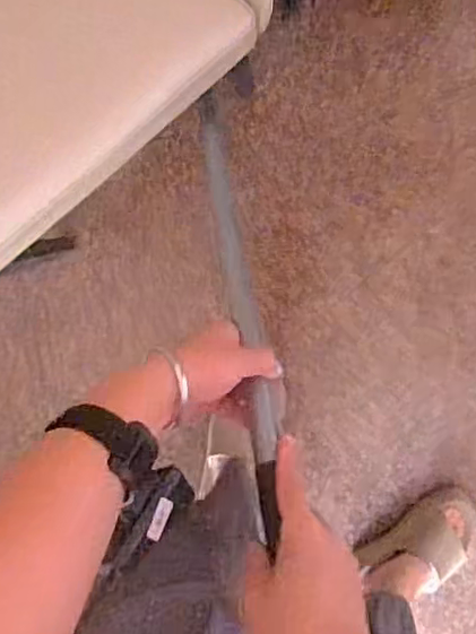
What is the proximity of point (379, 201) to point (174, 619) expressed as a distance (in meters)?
0.709

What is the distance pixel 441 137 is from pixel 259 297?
16.39 inches

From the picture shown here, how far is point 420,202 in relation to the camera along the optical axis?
1.053 meters

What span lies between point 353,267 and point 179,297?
302 mm

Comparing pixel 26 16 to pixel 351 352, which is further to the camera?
pixel 351 352

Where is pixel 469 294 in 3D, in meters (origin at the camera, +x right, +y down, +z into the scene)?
(0.399, -0.042, 1.075)

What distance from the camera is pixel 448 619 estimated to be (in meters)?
1.188

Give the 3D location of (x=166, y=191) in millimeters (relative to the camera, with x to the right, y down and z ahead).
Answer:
(-118, -219, 1093)

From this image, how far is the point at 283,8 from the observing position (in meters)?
1.010

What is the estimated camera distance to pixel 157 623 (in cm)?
58.2

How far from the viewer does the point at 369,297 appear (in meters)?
1.086

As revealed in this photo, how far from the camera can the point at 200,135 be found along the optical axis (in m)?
1.069

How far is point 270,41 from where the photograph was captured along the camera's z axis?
1.023m

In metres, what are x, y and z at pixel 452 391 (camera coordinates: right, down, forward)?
(0.365, 0.119, 1.090)

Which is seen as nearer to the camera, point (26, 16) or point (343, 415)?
point (26, 16)

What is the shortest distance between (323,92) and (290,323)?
0.400 metres

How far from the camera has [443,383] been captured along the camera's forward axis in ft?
3.573

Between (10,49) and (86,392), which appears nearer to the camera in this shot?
(10,49)

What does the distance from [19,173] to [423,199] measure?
2.135 ft

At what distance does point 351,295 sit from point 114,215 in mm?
423

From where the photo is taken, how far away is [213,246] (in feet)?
3.656
